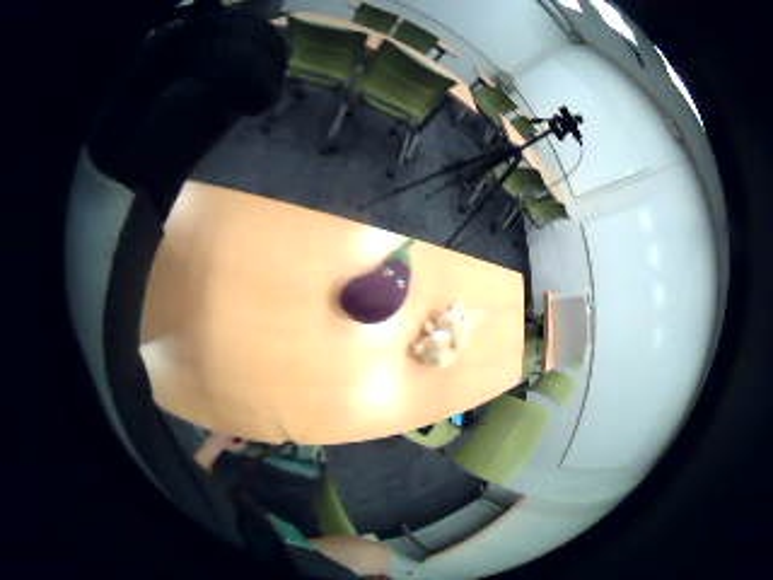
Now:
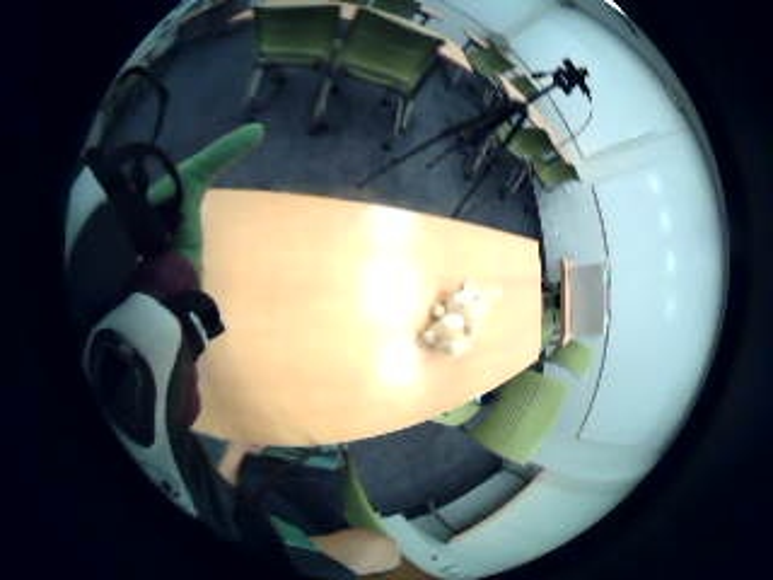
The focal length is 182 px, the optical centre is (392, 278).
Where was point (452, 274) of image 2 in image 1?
[443, 295]
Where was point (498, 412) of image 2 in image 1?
[479, 434]
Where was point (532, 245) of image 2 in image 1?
[518, 277]
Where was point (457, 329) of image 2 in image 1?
[444, 343]
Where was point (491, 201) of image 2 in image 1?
[483, 235]
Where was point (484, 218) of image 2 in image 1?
[475, 250]
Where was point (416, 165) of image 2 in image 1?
[416, 195]
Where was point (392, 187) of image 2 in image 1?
[391, 213]
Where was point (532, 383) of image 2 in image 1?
[514, 407]
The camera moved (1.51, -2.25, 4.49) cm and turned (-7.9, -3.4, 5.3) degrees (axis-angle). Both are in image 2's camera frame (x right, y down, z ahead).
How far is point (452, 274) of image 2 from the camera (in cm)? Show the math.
Match in image 1: (443, 295)
Lens distortion: small
With the camera's turn undone = (443, 295) rotated by (7.9, 3.4, -5.3) degrees = (455, 265)
Parallax in y = 265 − 274 = -9 px, too small to triangulate
Depth by eye ≈ 39.0 cm
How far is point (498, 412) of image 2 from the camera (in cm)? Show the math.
Match in image 1: (479, 434)
Lens distortion: too large to triangulate
Depth by eye ≈ 74.6 cm
